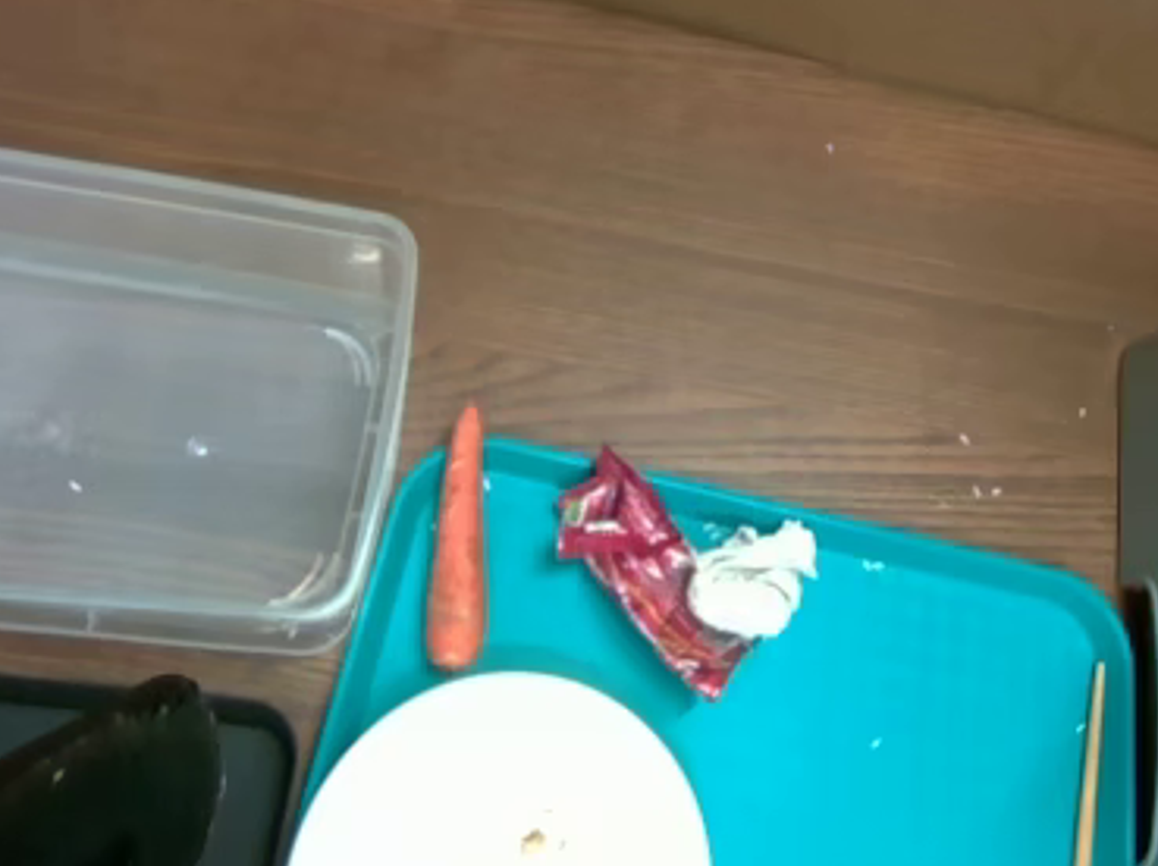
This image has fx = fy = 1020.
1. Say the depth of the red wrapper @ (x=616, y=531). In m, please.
Approximately 0.509 m.
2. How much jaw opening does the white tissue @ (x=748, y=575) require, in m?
Approximately 0.056 m.
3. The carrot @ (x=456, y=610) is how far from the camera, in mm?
Approximately 480 mm.
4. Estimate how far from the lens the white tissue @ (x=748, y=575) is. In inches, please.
Approximately 20.3 in.
